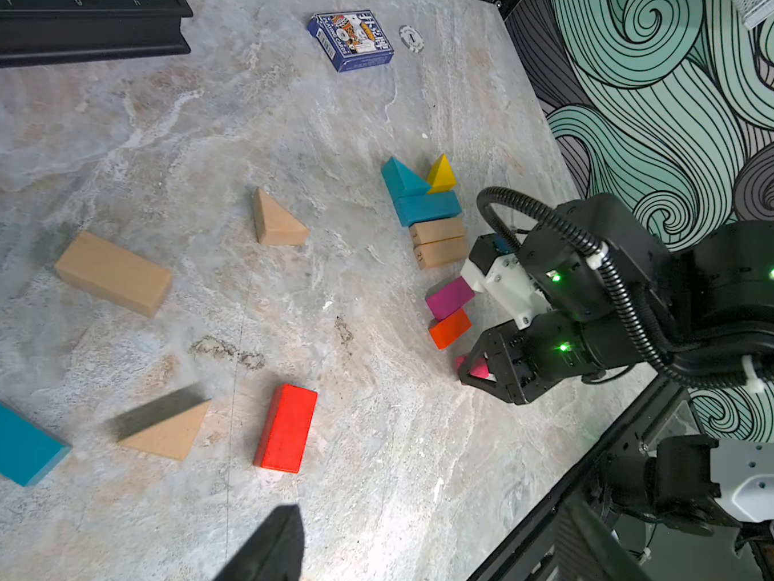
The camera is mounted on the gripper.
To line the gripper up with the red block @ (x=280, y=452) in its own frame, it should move 11.0 cm to the left and 13.6 cm down.
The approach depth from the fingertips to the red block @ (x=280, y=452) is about 14.6 cm.
